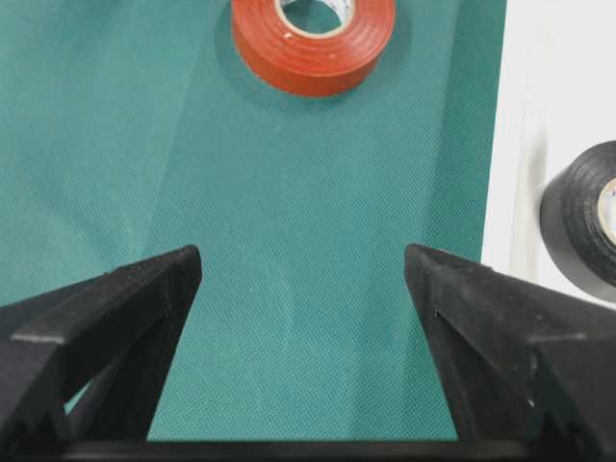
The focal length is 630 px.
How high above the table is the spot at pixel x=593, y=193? 2.0 centimeters
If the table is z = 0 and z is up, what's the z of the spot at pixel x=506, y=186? 4.1 centimeters
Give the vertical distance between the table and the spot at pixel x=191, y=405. 0.0 centimeters
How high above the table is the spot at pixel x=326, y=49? 1.9 centimeters
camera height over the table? 25.8 centimeters
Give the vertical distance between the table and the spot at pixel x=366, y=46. 1.9 centimeters
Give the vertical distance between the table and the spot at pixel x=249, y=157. 0.0 centimeters
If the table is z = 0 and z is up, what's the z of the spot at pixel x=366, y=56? 1.9 centimeters
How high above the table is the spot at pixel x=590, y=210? 2.0 centimeters
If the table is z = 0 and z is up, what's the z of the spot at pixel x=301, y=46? 1.9 centimeters
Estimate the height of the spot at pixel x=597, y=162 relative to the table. 2.1 centimeters
